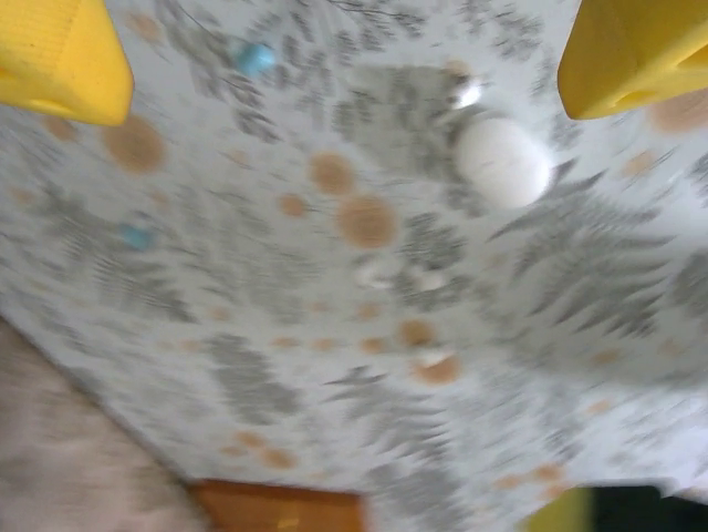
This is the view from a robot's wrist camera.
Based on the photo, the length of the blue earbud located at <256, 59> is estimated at 1.0 in.
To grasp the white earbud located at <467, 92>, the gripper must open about 0.7 in.
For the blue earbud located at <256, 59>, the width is 0.6 in.
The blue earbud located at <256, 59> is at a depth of 9.6 in.
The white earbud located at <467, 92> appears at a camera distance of 9.3 in.
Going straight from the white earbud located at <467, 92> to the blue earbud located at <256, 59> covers 4.7 in.
